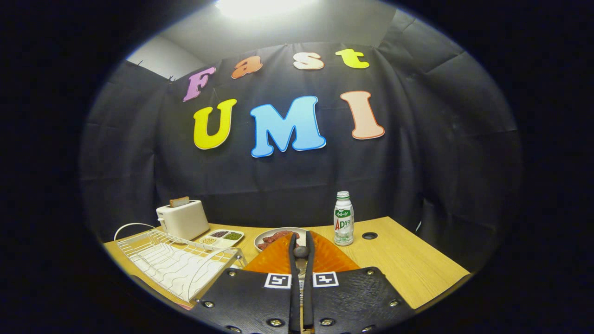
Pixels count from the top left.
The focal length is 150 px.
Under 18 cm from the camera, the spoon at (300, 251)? yep
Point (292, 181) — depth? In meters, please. 0.647
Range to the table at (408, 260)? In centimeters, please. 23.8
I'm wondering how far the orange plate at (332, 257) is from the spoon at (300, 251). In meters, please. 0.024
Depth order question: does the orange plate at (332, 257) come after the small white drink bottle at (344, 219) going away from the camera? nope
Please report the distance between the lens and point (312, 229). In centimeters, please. 56.4
